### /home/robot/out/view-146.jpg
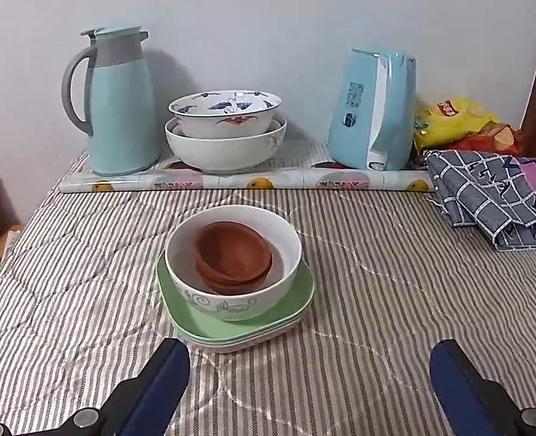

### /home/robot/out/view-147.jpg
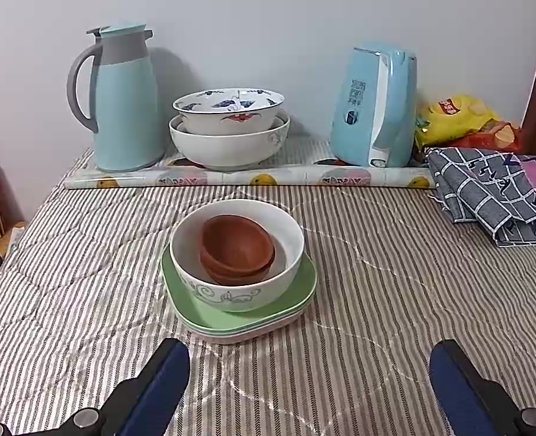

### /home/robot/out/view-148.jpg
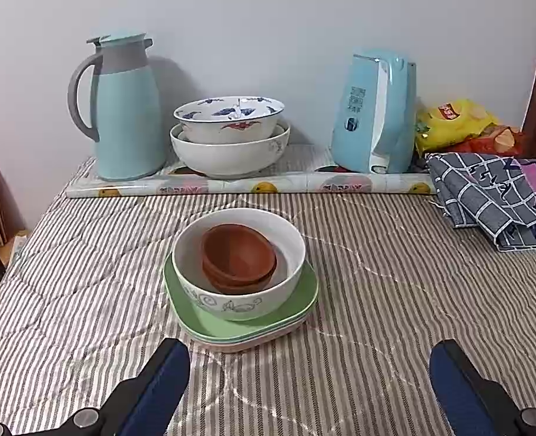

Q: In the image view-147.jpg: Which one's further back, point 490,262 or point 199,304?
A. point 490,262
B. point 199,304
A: A. point 490,262
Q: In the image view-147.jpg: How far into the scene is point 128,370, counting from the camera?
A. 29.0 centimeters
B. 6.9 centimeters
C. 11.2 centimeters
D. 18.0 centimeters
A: A. 29.0 centimeters
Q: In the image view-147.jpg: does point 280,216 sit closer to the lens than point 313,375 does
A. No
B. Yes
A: A. No
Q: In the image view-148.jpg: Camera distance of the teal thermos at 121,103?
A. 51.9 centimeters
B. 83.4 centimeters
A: A. 51.9 centimeters
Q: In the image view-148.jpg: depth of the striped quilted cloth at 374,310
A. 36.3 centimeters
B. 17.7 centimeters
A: A. 36.3 centimeters
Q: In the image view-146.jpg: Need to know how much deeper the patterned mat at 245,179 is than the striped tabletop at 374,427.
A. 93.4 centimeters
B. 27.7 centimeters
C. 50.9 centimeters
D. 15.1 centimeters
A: B. 27.7 centimeters
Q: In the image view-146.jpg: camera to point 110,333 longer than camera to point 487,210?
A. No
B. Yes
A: A. No
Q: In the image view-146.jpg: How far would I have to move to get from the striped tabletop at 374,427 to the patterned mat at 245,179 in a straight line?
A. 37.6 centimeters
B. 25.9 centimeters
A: A. 37.6 centimeters
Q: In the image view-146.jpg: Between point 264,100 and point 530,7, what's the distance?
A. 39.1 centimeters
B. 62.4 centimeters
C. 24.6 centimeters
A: B. 62.4 centimeters
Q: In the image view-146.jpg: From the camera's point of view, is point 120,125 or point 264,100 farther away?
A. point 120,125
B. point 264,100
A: B. point 264,100
